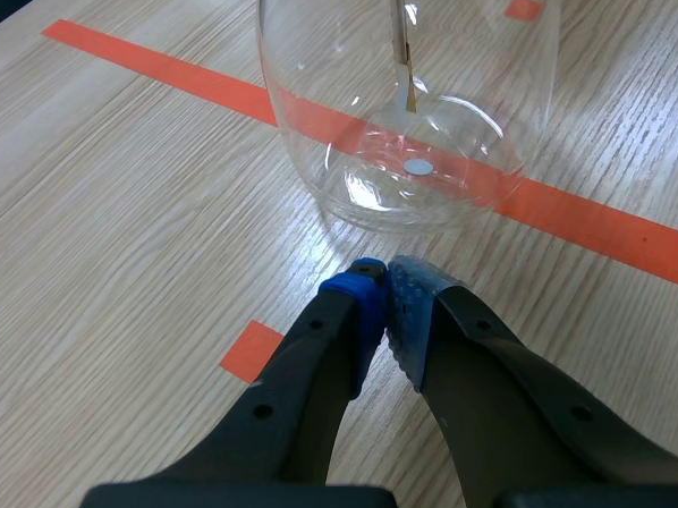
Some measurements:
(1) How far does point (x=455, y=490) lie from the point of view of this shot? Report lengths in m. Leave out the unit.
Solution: 0.120
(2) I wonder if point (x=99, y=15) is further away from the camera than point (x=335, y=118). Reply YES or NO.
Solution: YES.
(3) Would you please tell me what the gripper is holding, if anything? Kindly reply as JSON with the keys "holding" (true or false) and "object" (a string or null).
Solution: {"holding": false, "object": null}
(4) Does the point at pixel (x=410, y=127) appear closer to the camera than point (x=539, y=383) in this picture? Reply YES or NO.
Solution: NO.
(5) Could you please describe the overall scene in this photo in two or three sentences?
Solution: A dark two-fingered gripper with blue tips reaches in from the bottom of the view over a surface with a wood-grain pattern. Just beyond the tips is a clear, rounded vessel with a thin, upright object inside it. A long orange-red strip runs across the surface beneath the vessel, and there are smaller patches of the same colour nearby.
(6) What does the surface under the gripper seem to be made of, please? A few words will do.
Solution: Wood or wood-effect laminate
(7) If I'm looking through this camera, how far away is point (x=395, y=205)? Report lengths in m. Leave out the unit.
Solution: 0.177
